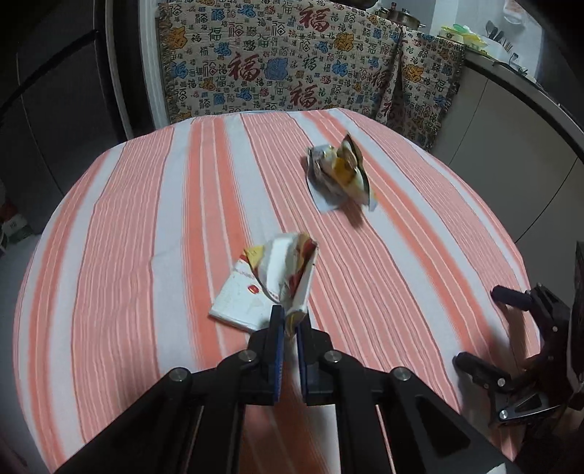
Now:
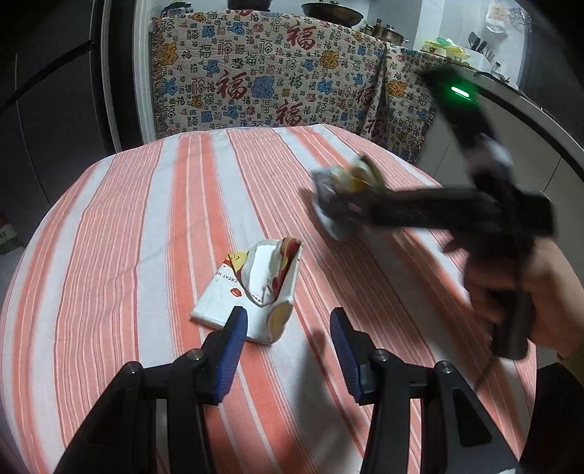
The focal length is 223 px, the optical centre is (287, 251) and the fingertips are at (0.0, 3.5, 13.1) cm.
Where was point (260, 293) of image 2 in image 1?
[277, 290]
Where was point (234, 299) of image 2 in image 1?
[252, 297]
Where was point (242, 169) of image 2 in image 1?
[257, 157]
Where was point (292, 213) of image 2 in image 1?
[308, 204]
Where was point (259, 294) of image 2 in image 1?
[276, 290]
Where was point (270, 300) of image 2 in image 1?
[287, 297]
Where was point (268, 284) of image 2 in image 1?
[285, 281]
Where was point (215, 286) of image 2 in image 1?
[232, 283]
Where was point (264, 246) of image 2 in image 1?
[281, 241]
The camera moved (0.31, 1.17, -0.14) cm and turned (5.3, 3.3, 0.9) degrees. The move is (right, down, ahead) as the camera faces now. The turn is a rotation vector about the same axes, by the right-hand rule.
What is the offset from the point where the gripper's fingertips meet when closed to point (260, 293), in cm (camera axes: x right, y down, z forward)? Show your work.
Match in image 1: (277, 290)
Lens distortion: small
Without the rotation = (277, 290) rotated by (-5.3, -3.3, -0.9) degrees = (265, 312)
Disparity in y = 312 - 293 = 19 px
Pixels from centre = 312 - 251 = 61 px
Depth = (focal length * move down - pixels from centre * move ahead) / disparity = (223 * 1.17 - 61 * (-0.14)) / 19 = (260.91 - (-8.54)) / 19 = 269.45 / 19 = 14.2 cm
Right of the camera = (x - centre x) * depth / focal length = (260 - 287) * 14.2 / 223 = -1.7 cm
Down from the camera = (y - centre y) * depth / focal length = (293 - 251) * 14.2 / 223 = 2.7 cm
From the fingertips = (right, down, depth) - fingertips = (-1.7, 2.7, 14.2) - (0.0, 3.5, 13.1) = (-1.7, -0.8, 1.1) cm
Between the fingers? maybe
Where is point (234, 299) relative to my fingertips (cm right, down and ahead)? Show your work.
Match in image 1: (252, 297)
Lens distortion: small
Without the rotation = (252, 297) rotated by (-5.3, -3.3, -0.9) degrees = (239, 320)
Disparity in y = 320 - 299 = 21 px
Pixels from centre = 320 - 251 = 69 px
Depth = (focal length * move down - pixels from centre * move ahead) / disparity = (223 * 1.17 - 69 * (-0.14)) / 21 = (260.91 - (-9.66)) / 21 = 270.57 / 21 = 12.9 cm
Right of the camera = (x - centre x) * depth / focal length = (234 - 287) * 12.9 / 223 = -3.1 cm
Down from the camera = (y - centre y) * depth / focal length = (299 - 251) * 12.9 / 223 = 2.8 cm
From the fingertips = (right, down, depth) - fingertips = (-3.1, 2.8, 12.9) - (0.0, 3.5, 13.1) = (-3.1, -0.7, -0.2) cm
Between the fingers? maybe
